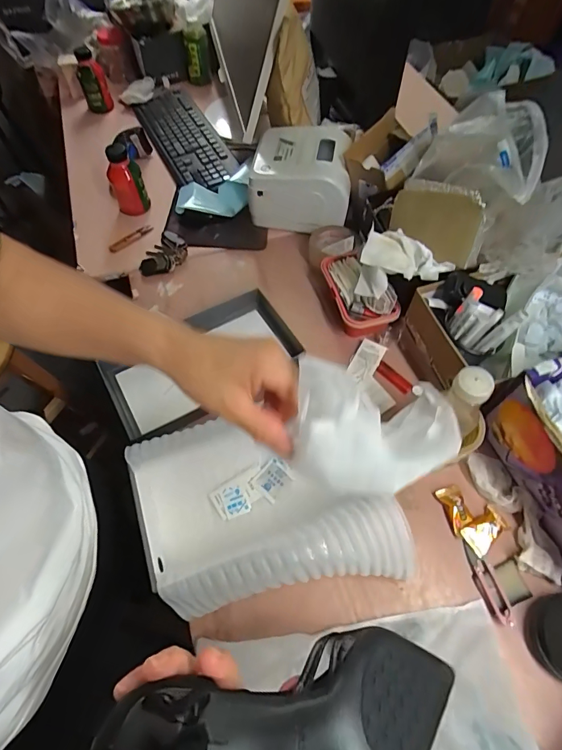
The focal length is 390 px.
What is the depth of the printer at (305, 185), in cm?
80.0
